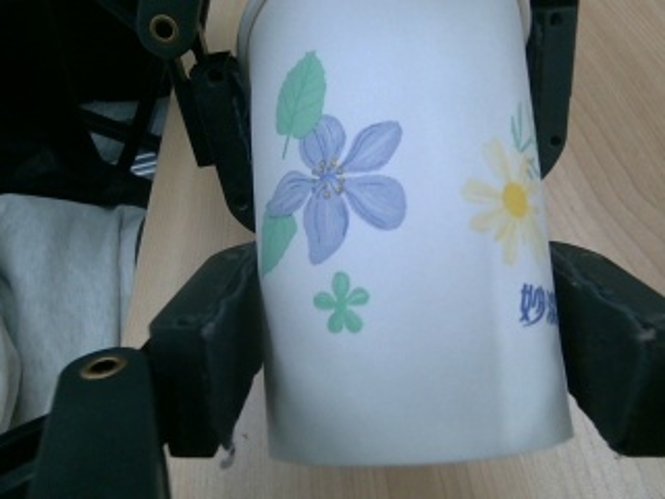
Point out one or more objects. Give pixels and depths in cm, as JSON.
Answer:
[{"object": "cup", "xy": [404, 258], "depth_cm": 6.5}]

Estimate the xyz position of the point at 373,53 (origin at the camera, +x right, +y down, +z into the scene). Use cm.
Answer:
(0.6, -3.0, 6.9)

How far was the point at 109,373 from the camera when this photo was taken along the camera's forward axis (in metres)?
0.07

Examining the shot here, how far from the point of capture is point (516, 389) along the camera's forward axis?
6.6 centimetres

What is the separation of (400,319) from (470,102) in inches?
1.36

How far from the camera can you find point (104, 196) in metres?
0.35

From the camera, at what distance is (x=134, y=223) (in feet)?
1.06

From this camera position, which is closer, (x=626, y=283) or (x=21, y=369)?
(x=626, y=283)

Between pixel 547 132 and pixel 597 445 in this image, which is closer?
pixel 547 132

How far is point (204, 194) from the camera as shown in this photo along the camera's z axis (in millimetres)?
268

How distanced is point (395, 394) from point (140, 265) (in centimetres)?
21.6

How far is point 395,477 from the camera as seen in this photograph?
0.16 m

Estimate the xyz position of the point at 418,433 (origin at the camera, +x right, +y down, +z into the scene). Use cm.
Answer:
(1.3, 2.7, 6.5)

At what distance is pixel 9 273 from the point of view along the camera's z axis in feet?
0.86

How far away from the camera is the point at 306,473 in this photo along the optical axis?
170mm

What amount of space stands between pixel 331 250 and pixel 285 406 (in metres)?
0.03

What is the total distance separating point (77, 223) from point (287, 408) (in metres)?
0.29

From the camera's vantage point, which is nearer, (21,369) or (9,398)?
(9,398)
